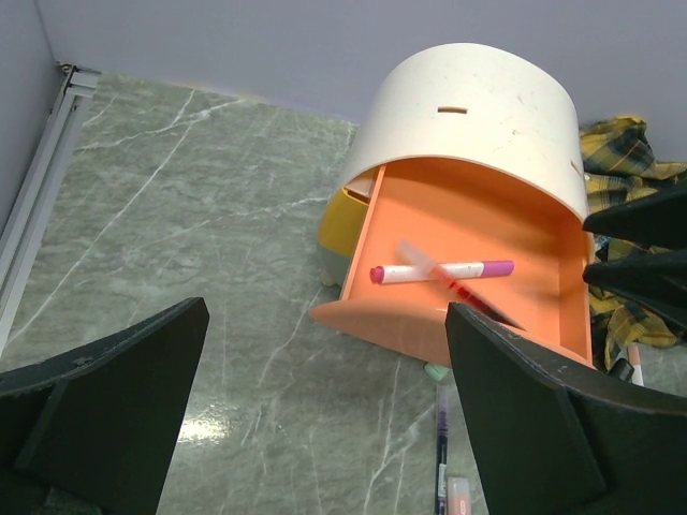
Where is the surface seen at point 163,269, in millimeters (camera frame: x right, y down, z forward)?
(-189, 10, 444)

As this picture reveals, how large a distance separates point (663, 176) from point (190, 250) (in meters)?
0.74

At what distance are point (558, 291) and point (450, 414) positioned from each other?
195 millimetres

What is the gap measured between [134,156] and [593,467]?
54.3 centimetres

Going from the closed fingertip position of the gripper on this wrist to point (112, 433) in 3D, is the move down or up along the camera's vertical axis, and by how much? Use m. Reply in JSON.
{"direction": "down", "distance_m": 0.020}

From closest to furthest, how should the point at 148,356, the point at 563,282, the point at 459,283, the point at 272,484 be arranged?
1. the point at 148,356
2. the point at 459,283
3. the point at 563,282
4. the point at 272,484

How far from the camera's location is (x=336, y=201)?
352 millimetres

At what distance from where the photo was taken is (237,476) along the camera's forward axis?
1.234ft

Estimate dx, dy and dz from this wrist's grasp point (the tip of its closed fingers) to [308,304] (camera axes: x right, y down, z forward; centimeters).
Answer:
(-3.2, 3.2, 32.7)

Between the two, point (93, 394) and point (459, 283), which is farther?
point (459, 283)

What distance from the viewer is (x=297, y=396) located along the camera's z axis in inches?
16.75

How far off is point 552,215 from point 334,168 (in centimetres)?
30.1

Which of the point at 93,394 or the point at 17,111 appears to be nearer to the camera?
the point at 93,394

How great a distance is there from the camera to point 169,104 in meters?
0.55

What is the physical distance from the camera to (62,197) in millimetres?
447

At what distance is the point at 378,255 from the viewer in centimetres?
31.6

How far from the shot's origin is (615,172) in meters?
0.67

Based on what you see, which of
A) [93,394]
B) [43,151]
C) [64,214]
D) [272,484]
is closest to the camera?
[93,394]

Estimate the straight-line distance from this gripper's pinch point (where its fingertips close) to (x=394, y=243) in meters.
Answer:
0.18

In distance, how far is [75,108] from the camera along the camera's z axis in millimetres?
523

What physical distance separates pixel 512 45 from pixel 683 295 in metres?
0.45

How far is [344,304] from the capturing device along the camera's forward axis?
0.863 ft

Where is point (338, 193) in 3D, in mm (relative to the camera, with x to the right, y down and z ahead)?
(-3, -55, 346)

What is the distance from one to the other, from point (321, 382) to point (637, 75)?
61.3 centimetres

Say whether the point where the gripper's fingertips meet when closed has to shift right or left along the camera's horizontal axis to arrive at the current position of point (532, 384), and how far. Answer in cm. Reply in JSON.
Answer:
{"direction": "right", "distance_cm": 4.3}

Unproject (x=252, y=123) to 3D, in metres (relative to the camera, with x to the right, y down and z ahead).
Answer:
(-0.123, -0.188, 0.577)

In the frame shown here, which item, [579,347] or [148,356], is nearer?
[148,356]
